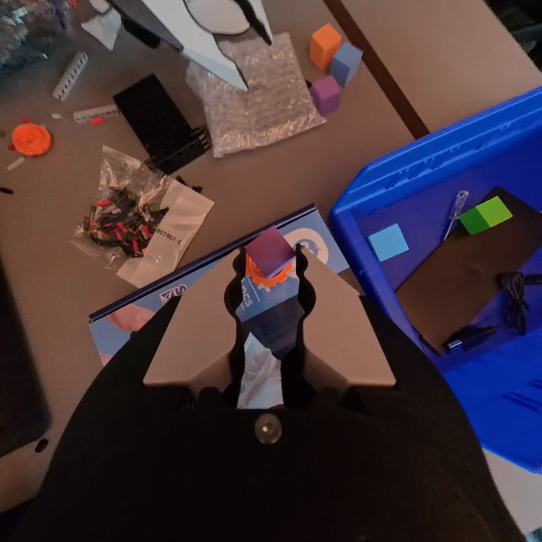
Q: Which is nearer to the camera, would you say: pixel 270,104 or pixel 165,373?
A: pixel 165,373
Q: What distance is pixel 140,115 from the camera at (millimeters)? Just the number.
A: 260
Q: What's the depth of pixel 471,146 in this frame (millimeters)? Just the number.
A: 200
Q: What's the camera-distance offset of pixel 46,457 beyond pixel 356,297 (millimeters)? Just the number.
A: 141
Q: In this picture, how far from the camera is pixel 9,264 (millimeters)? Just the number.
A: 264
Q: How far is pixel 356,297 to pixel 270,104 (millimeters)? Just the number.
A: 264
